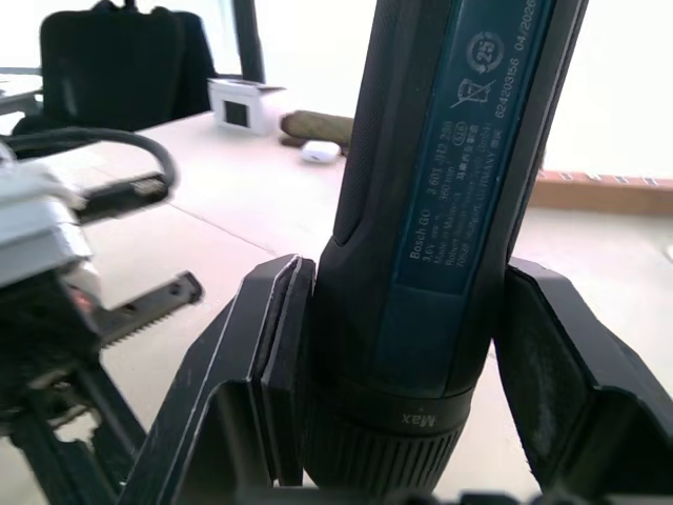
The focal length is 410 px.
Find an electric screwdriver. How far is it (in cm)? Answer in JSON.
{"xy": [464, 76], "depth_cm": 6.2}
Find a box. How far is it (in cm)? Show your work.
Position in the image: (246, 105)
Opposite edges: (242, 131), (251, 82)
Size in pixels = √((251 − 242)² + (131 − 82)²) = 50 px
Real size ≈ 7.4 cm
Distance = focal length × real size ÷ size in pixels = 410 × 7.4 ÷ 50 = 60.7 cm
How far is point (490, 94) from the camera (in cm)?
6.3
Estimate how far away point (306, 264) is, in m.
0.085
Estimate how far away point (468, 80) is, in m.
0.062
